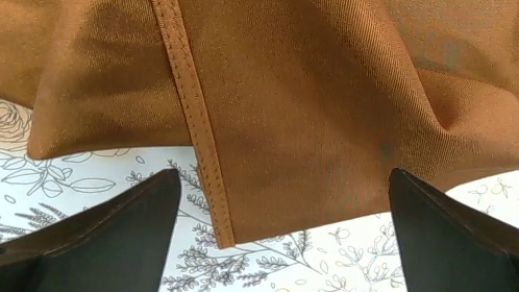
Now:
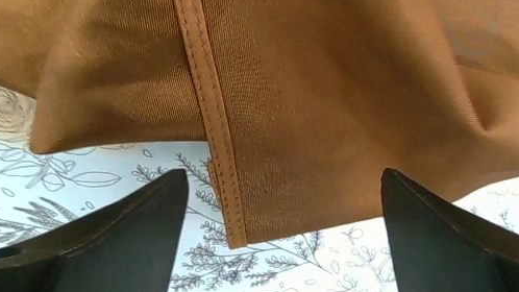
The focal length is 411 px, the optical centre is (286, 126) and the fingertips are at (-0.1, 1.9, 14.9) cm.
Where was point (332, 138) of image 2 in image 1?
[311, 141]
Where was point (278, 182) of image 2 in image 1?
[262, 183]
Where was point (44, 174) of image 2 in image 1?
[43, 181]
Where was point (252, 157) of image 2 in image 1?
[236, 160]
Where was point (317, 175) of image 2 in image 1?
[298, 176]
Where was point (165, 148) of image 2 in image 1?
[156, 154]
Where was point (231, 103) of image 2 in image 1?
[214, 110]
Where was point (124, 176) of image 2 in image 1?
[119, 182]
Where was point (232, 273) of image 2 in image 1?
[225, 274]
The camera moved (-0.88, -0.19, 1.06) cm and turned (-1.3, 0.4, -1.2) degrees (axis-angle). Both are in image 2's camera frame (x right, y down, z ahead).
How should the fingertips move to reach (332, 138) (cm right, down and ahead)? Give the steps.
In image 1: (311, 141)
Lens distortion: small
Corrected for the turn = (311, 141) rotated by (1.3, -0.4, 1.2) degrees = (308, 132)
Shift in x = 308 − 332 = -24 px
Pixels from centre = 308 − 286 = 22 px
Depth = (focal length × move right − pixels from centre × move ahead) / shift = (411 × (-0.88) − 22 × 1.06) / (-24) = (-361.68 − 23.32) / (-24) = -385 / (-24) = 16.0 cm
Right of the camera = (x − centre x) × depth / focal length = (332 − 286) × 16.0 / 411 = 1.8 cm
Down from the camera = (y − centre y) × depth / focal length = (138 − 126) × 16.0 / 411 = 0.5 cm
Offset = (right, down, depth) − fingertips = (1.8, 0.5, 16.0) − (-0.1, 1.9, 14.9) = (1.9, -1.4, 1.1) cm
Between the fingers? no
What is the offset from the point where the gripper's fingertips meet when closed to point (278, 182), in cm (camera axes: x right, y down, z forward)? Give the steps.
In image 1: (262, 183)
Lens distortion: small
Corrected for the turn = (262, 183) rotated by (1.3, -0.4, 1.2) degrees = (258, 173)
Shift in x = 258 − 278 = -20 px
Pixels from centre = 258 − 286 = -28 px
Depth = (focal length × move right − pixels from centre × move ahead) / shift = (411 × (-0.88) − (-28) × 1.06) / (-20) = (-361.68 − (-29.68)) / (-20) = -332 / (-20) = 16.6 cm
Right of the camera = (x − centre x) × depth / focal length = (278 − 286) × 16.6 / 411 = -0.3 cm
Down from the camera = (y − centre y) × depth / focal length = (182 − 126) × 16.6 / 411 = 2.3 cm
Offset = (right, down, depth) − fingertips = (-0.3, 2.3, 16.6) − (-0.1, 1.9, 14.9) = (-0.2, 0.4, 1.7) cm
Between the fingers? maybe
